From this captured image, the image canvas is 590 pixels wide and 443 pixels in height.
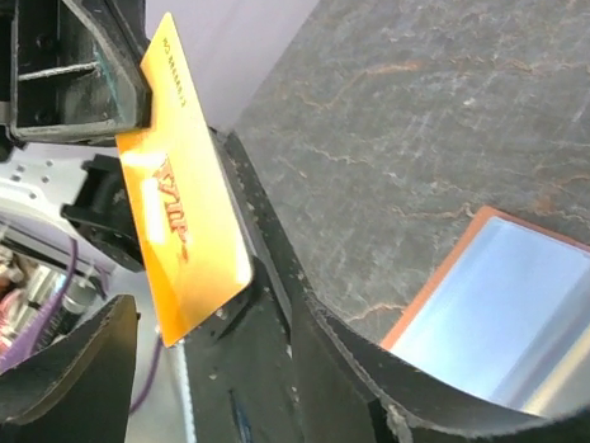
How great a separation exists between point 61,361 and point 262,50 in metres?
0.706

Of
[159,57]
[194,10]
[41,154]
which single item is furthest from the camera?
[194,10]

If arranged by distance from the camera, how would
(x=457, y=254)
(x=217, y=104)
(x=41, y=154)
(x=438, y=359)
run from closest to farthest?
(x=438, y=359) < (x=457, y=254) < (x=41, y=154) < (x=217, y=104)

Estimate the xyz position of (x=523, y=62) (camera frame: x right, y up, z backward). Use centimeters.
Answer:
(13.1, 9.2, -34.2)

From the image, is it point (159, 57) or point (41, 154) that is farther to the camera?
point (41, 154)

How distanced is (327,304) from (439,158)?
0.118 metres

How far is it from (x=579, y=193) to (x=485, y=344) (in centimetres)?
8.2

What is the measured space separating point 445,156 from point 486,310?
12.1 cm

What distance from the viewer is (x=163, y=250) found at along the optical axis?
0.157 meters

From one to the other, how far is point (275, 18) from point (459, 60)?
1.305 feet

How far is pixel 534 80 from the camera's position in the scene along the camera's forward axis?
1.076 ft

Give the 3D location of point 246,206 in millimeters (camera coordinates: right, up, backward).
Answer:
(-50, 15, -559)

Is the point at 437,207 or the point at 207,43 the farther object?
the point at 207,43

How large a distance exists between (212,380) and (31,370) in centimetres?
36.6

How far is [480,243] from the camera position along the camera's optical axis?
28.9 cm

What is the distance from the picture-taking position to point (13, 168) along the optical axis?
0.466 meters

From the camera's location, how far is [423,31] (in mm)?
449

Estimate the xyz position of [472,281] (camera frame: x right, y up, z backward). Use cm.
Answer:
(8.5, -2.9, -28.0)

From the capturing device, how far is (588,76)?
300 millimetres

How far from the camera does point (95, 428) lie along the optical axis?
91mm

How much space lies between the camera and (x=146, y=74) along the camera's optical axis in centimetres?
16.7

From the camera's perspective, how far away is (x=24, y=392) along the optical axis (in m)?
0.074
